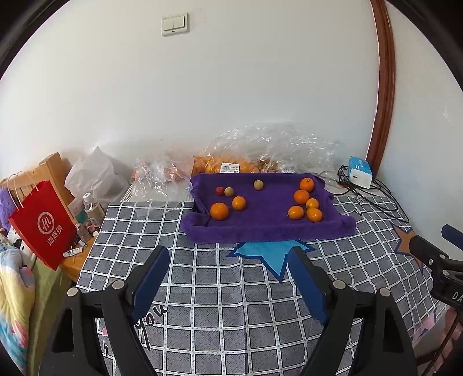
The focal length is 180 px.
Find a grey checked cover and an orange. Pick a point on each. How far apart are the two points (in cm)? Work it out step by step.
Grey checked cover: at (220, 315), depth ≈ 22.5 cm
Orange: at (219, 210), depth ≈ 37.9 cm
Gap across the image ≈ 14.9 cm
Depth gap = 37.9 - 22.5 = 15.4 cm
Total distance = sqrt(gap across the image^2 + depth gap^2) = sqrt(14.9^2 + 15.4^2) = 21.4 cm
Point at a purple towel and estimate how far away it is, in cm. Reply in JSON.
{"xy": [259, 229], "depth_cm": 32.7}
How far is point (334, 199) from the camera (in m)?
0.446
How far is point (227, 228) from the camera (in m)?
0.326
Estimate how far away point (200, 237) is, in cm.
33.2
